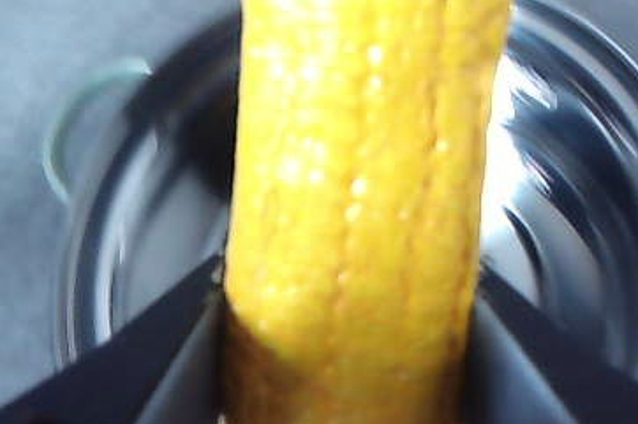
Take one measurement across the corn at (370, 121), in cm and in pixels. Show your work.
Actual span ≈ 3.3 cm
Edges: (238, 113), (488, 129)
Apparent span = √((488 − 238)² + (129 − 113)²) = 251 px
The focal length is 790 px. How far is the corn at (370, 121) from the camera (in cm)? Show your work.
Distance = focal length × actual span ÷ apparent span = 790 × 3.3 ÷ 251 = 10.4 cm
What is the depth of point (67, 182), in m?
0.332
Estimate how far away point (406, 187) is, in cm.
9.7
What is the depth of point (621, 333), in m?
0.293
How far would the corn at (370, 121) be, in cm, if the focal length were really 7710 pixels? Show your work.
Distance = focal length × actual span ÷ apparent span = 7710 × 3.3 ÷ 251 = 101.4 cm
